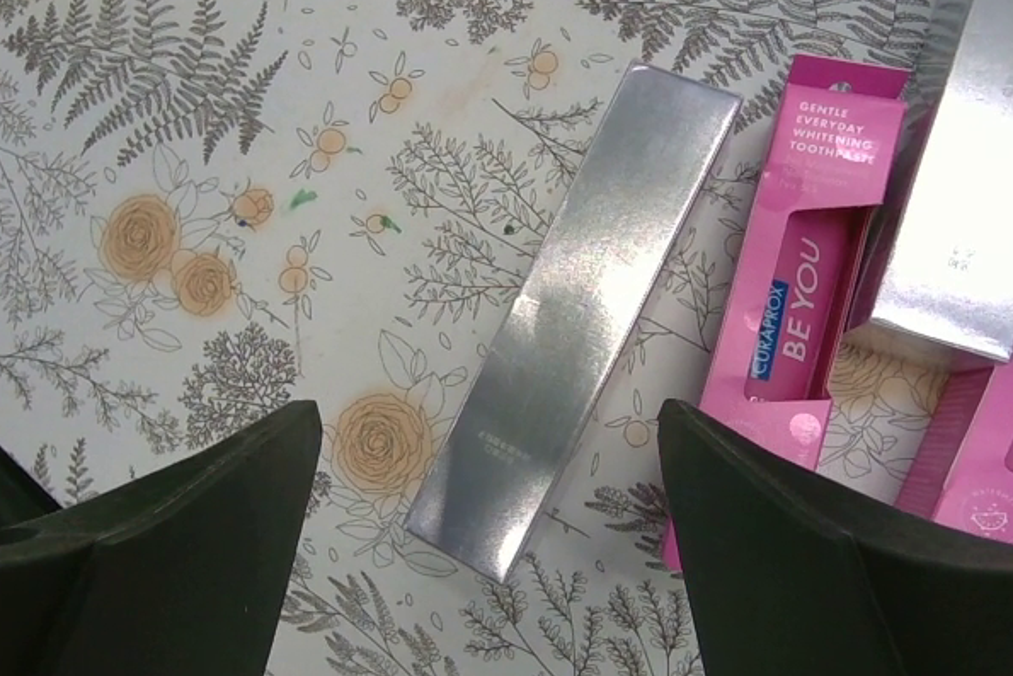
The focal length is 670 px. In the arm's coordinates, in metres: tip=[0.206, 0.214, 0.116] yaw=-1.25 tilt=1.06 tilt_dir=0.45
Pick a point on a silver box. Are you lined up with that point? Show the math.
Silver box: pixel (509, 448)
Going straight down, the gripper lands at: (530, 423)
Error right in the picture ≈ -0.007 m
Error up in the picture ≈ -0.008 m
Picture right, in the arm's axes = (cos(yaw), sin(yaw)) = (cos(-1.25), sin(-1.25)) = (0.315, -0.949)
Picture up, in the arm's axes = (-sin(yaw), cos(yaw)) = (0.949, 0.315)
Move = error right × picture right + error up × picture up = -0.007 × (0.315, -0.949) + (-0.008) × (0.949, 0.315) = (-0.010, 0.004) m
Target = tip + move = (0.206, 0.214) + (-0.010, 0.004) = (0.196, 0.218) m
Length of the move = √((-0.010)² + 0.004²) = 0.011 m
Lined up (within 0.02 m)? 0.011 < 0.02, so yes
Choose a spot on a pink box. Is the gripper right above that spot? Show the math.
Pink box: pixel (841, 109)
Going straight down, the gripper lands at: (530, 423)
Error right in the picture ≈ 0.098 m
Error up in the picture ≈ 0.096 m
Picture right, in the arm's axes = (cos(yaw), sin(yaw)) = (cos(-1.25), sin(-1.25)) = (0.315, -0.949)
Picture up, in the arm's axes = (-sin(yaw), cos(yaw)) = (0.949, 0.315)
Move = error right × picture right + error up × picture up = 0.098 × (0.315, -0.949) + 0.096 × (0.949, 0.315) = (0.122, -0.063) m
Target = tip + move = (0.206, 0.214) + (0.122, -0.063) = (0.328, 0.151) m
Length of the move = √(0.122² + (-0.063)²) = 0.137 m
Lined up (within 0.02 m)? 0.137 ≥ 0.02, so no
